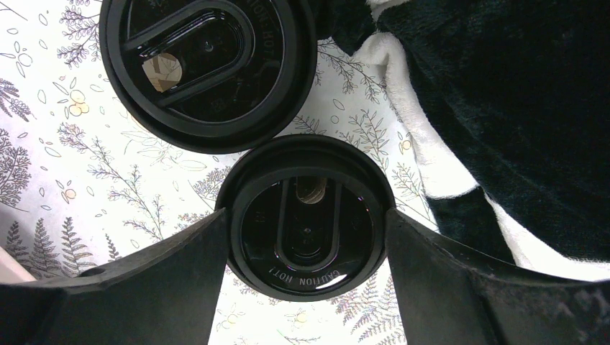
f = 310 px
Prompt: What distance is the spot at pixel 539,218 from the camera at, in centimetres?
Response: 16.4

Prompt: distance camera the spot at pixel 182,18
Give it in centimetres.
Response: 11.5

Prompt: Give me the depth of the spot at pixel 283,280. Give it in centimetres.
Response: 14.9

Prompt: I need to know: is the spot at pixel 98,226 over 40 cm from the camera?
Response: no

